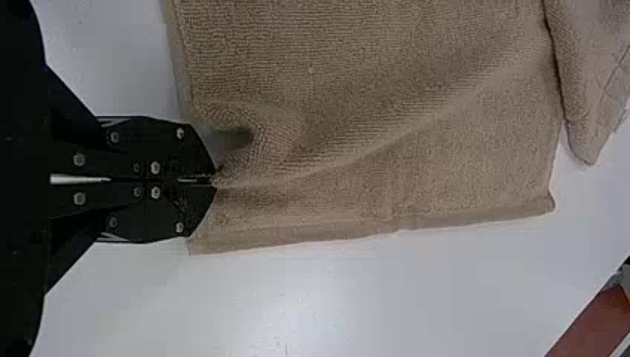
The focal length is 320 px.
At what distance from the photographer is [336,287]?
25.9 cm

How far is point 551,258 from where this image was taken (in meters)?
0.338

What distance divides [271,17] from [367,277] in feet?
0.677

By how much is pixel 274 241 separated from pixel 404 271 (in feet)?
0.405

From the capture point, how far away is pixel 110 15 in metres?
0.179

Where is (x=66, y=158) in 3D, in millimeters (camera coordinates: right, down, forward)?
(-90, -7, 114)

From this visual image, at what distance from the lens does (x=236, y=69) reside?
198 millimetres

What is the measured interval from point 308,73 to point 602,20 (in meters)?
0.277

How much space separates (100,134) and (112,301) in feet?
0.420

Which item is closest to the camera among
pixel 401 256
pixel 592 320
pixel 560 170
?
pixel 401 256

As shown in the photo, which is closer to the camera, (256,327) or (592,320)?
(256,327)

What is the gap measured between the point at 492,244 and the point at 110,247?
315 millimetres

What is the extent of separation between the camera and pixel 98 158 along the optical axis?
0.415ft

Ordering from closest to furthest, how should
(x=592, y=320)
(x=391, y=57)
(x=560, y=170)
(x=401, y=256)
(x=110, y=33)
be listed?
(x=110, y=33)
(x=391, y=57)
(x=401, y=256)
(x=560, y=170)
(x=592, y=320)

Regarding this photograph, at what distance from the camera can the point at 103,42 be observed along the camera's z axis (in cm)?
18.4

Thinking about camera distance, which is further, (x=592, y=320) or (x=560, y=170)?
(x=592, y=320)

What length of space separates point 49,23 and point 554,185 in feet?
1.370

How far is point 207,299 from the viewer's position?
0.225 metres

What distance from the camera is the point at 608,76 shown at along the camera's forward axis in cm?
30.6

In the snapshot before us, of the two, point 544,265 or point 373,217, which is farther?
point 544,265

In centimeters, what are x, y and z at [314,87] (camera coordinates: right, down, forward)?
(-0.4, -6.0, 21.7)

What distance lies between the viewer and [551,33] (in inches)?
10.84

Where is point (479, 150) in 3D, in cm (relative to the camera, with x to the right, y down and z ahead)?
(13.5, -2.2, 27.2)
